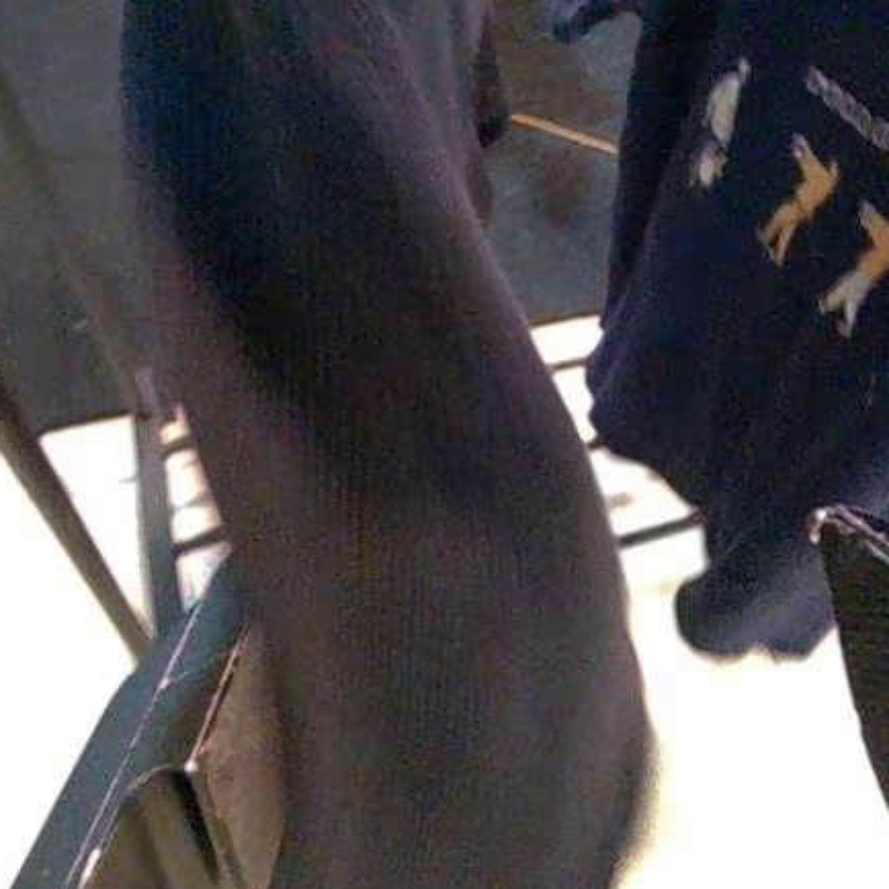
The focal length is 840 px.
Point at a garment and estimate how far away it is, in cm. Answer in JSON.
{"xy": [842, 322], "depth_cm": 44.6}
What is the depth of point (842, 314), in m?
0.446
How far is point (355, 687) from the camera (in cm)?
8.5
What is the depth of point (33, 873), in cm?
6.3
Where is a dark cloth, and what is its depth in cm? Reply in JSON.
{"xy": [396, 461], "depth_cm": 8.2}
